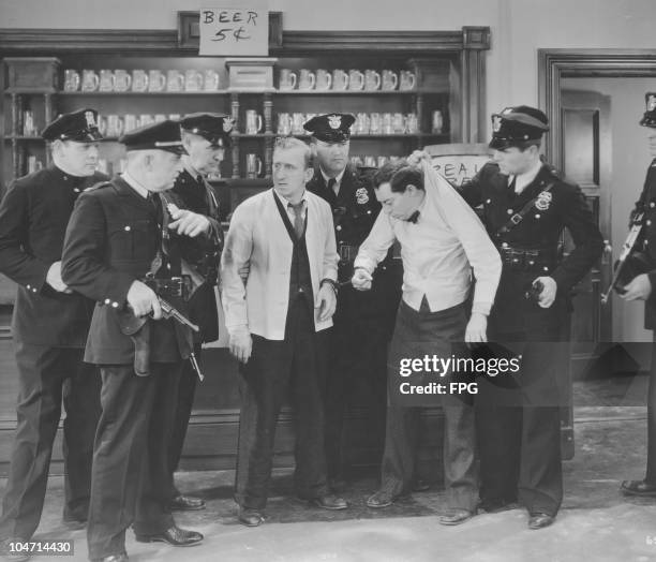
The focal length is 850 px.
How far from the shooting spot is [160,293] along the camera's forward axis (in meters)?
2.30

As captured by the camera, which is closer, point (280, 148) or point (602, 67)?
point (280, 148)

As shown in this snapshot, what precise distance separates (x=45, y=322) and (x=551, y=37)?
2957 mm

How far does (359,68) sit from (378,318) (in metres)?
3.10

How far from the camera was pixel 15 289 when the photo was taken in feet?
10.2

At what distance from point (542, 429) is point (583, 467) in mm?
755

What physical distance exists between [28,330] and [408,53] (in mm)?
3040

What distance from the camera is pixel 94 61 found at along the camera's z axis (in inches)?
221

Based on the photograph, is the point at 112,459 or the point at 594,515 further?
the point at 594,515

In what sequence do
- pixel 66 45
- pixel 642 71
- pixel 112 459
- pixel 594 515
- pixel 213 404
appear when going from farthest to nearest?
pixel 66 45, pixel 642 71, pixel 213 404, pixel 594 515, pixel 112 459

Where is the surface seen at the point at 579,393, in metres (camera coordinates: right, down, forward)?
(1.32, 0.59, 4.45)

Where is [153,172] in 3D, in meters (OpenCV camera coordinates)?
(-0.47, -0.29, 2.28)

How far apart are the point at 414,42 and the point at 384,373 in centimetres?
233

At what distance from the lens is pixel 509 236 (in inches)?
107

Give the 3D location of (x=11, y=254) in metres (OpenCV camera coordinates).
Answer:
(-0.92, -0.08, 2.47)

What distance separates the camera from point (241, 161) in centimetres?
570

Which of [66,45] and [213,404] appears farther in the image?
[66,45]

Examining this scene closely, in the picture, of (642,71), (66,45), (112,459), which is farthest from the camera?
(66,45)

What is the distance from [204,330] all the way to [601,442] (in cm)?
189

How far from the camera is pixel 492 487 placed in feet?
9.28

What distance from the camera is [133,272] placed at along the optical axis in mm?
2283

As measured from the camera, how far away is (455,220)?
2664 millimetres

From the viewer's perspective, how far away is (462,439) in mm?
2734
